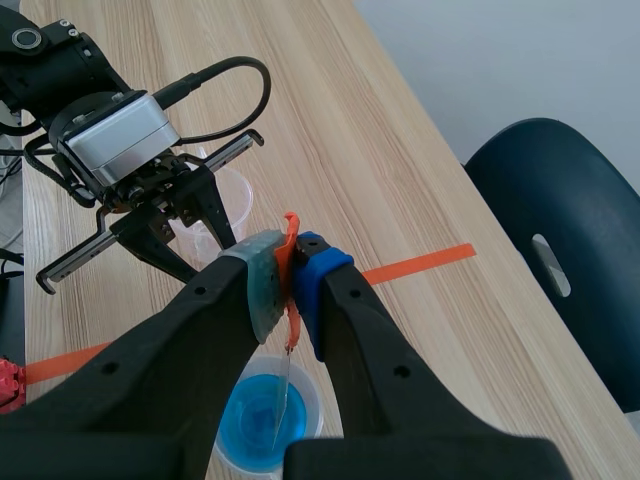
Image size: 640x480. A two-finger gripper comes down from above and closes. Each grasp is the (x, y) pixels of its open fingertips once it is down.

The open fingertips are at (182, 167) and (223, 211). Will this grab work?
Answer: Yes

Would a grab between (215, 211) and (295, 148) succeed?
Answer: No

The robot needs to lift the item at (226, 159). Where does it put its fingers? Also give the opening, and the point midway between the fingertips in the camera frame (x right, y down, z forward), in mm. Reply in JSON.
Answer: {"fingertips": [[189, 161], [236, 204]], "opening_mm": 55, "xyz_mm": [-88, -43, 303]}

